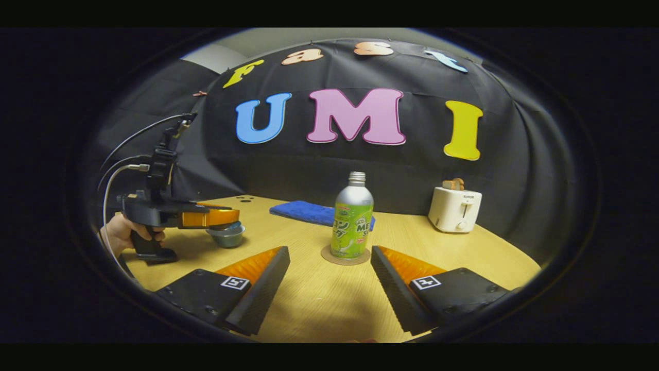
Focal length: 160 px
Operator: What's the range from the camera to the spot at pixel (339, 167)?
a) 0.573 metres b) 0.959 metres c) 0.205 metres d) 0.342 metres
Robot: a
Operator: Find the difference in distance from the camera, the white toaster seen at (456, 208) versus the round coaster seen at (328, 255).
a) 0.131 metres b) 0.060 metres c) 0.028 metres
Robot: b
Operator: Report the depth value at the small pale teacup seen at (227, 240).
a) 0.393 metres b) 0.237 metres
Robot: b
